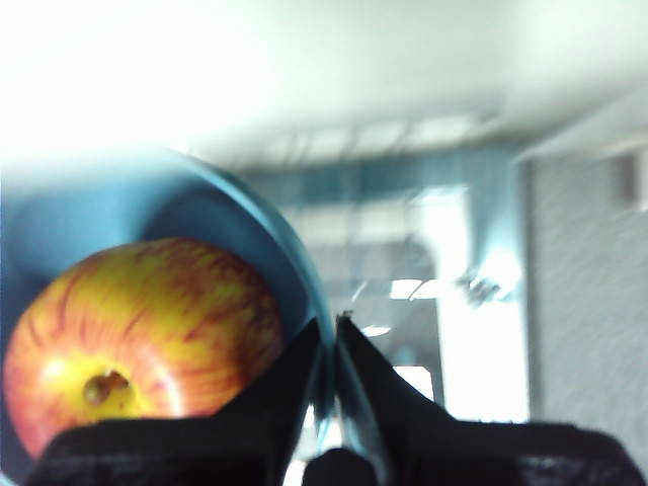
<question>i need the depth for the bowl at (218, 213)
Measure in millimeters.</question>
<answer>132</answer>
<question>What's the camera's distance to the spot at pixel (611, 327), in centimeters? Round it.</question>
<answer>22</answer>
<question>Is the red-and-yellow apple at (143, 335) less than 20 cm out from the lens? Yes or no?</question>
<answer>yes</answer>
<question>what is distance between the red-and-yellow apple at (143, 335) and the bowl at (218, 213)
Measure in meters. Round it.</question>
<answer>0.04</answer>
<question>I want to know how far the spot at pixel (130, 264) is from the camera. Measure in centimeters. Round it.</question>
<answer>12</answer>
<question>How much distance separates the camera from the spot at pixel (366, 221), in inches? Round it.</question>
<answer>10</answer>
